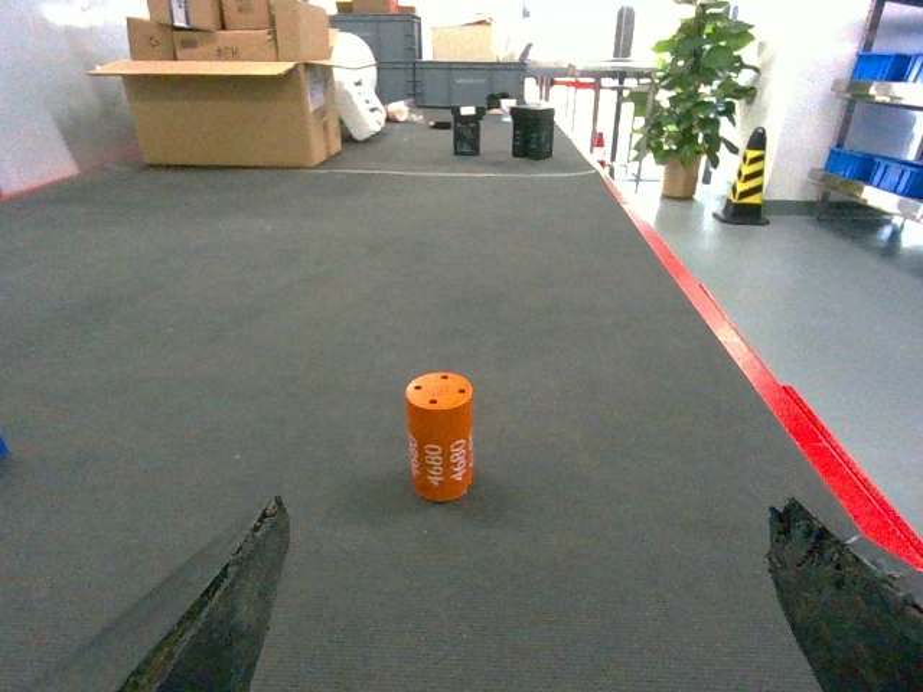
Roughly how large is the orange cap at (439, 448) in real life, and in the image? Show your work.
Actual size ≈ 9.0 cm
Edges: (439, 371), (439, 502)
Apparent size = 502 - 371 = 131 px
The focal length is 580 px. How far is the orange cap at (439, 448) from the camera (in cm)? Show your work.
Distance from the camera = focal length · actual size / apparent size = 580 · 9.0 / 131 = 39.8 cm
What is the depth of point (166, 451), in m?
0.448
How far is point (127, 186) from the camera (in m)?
1.273
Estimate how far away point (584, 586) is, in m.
0.338
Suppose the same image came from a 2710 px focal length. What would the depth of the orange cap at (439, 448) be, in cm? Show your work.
Distance from the camera = focal length · actual size / apparent size = 2710 · 9.0 / 131 = 186.2 cm
